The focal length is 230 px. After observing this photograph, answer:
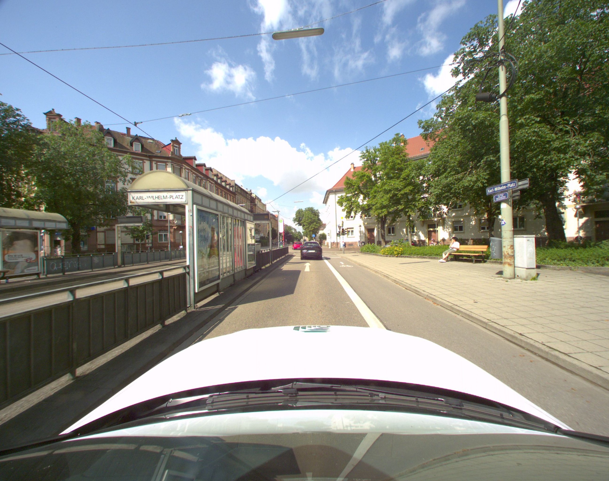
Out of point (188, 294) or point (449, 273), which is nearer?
point (188, 294)

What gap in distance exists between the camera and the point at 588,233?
21125 mm

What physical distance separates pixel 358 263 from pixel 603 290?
1017cm

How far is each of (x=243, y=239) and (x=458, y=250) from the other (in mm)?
10766

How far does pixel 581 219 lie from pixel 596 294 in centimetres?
2556

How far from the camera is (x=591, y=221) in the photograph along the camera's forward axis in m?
20.9

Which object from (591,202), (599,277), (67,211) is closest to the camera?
(599,277)

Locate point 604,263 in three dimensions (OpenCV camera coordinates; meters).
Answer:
(10.07, 0.83, 7.77)

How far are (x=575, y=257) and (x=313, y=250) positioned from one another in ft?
44.0

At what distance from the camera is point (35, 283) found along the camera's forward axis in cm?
864

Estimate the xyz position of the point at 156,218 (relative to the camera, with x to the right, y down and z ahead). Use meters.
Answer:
(-24.89, -3.31, 37.20)

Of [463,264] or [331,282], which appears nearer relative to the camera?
[331,282]

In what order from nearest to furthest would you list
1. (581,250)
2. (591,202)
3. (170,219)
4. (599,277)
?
(599,277), (581,250), (591,202), (170,219)

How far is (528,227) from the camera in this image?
81.9 ft

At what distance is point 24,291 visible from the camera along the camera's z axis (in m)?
7.94

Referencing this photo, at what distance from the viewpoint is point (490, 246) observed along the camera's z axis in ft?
25.1

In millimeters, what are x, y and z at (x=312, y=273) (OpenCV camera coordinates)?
(192, 1569, 10488)

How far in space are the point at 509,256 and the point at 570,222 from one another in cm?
2442

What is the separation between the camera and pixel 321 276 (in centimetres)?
964

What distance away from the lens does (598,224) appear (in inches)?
815

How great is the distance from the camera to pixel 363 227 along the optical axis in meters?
38.8

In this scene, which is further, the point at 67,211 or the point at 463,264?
the point at 67,211

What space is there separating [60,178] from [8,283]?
13.6 m
